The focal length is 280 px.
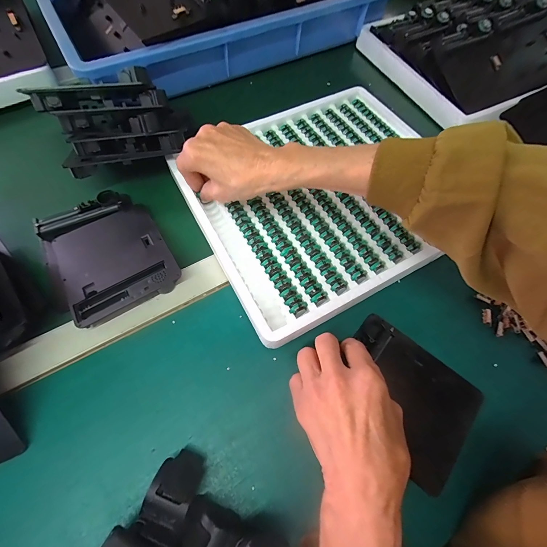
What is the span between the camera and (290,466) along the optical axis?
0.824 feet

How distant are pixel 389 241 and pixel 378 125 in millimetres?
201

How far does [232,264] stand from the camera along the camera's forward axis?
28.9 centimetres

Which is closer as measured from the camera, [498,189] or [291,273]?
[498,189]

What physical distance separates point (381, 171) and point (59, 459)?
0.370 meters

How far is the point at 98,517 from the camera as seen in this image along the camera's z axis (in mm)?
232

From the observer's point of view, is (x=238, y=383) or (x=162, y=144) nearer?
(x=238, y=383)

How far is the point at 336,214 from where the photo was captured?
33.4 centimetres

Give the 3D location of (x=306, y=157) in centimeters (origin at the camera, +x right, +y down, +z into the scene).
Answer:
(2.8, -10.0, 24.1)

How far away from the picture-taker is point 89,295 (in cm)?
29.2

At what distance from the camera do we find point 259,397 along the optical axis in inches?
10.80

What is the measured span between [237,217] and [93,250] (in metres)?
0.170

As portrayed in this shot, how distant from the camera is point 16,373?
273 mm

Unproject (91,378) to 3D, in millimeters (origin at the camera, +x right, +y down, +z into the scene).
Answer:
(-180, 104, 278)

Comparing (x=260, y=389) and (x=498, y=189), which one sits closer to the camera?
(x=498, y=189)

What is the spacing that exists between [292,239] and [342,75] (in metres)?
0.479

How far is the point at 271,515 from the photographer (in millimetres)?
235

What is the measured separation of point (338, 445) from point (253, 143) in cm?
25.7

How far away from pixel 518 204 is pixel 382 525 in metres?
0.225

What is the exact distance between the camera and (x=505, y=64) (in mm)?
454

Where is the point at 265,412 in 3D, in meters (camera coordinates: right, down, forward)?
(-0.008, 0.134, 0.269)

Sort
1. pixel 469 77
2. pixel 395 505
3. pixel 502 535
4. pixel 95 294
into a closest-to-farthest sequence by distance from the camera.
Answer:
1. pixel 395 505
2. pixel 502 535
3. pixel 95 294
4. pixel 469 77

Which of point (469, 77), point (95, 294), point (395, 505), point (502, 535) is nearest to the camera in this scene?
point (395, 505)
